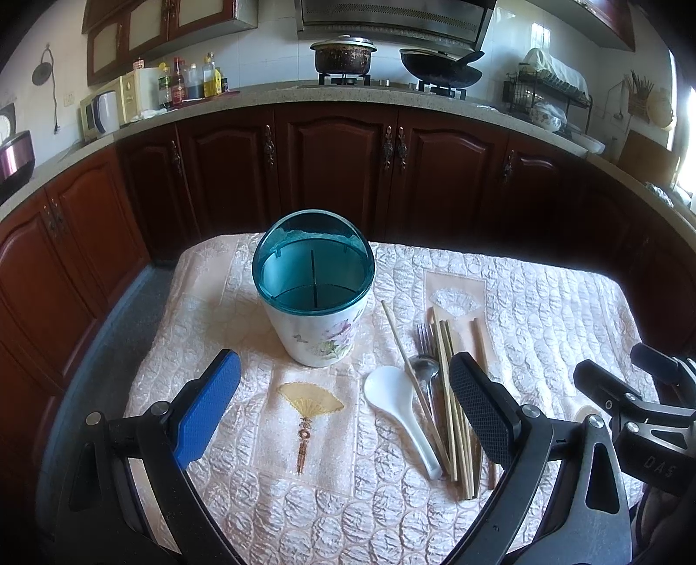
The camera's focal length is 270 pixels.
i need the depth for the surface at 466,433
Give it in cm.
23.5 cm.

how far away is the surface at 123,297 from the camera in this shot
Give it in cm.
98.0 cm.

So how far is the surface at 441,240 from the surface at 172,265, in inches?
51.3 in.

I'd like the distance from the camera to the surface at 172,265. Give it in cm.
120.1 cm.

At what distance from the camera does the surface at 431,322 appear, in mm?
353 mm.

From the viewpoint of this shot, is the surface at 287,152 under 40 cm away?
No.

